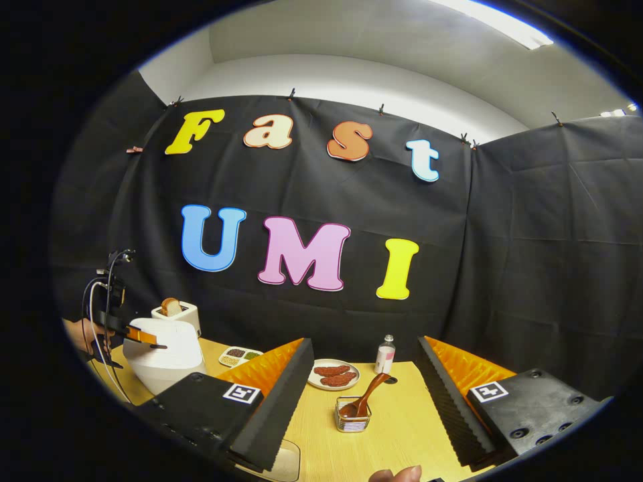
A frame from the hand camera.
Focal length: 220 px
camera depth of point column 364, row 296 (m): 0.860
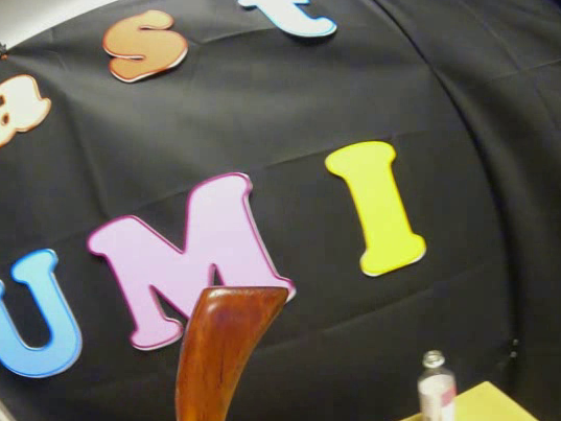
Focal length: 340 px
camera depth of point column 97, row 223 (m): 0.596
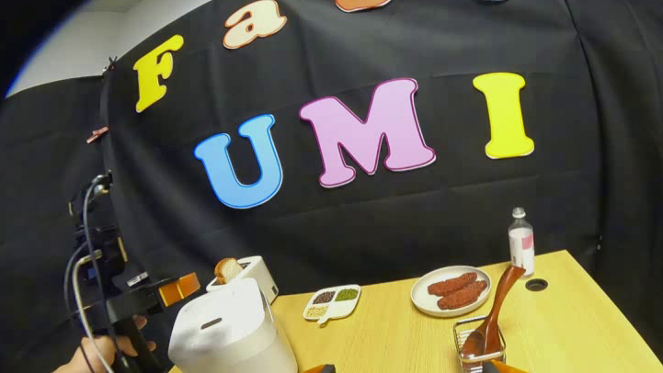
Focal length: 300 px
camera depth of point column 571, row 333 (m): 0.320
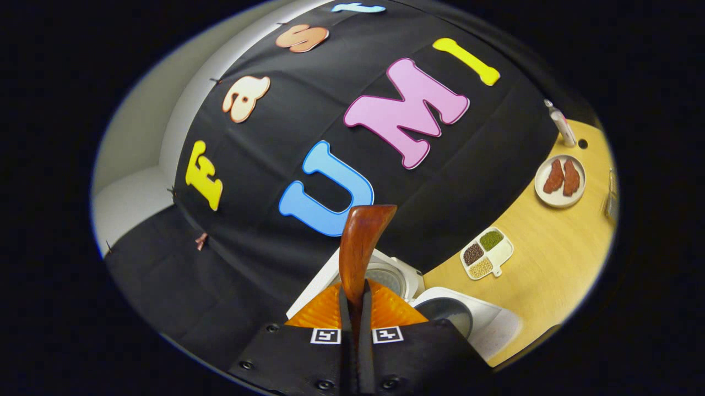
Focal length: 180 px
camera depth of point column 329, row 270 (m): 0.276
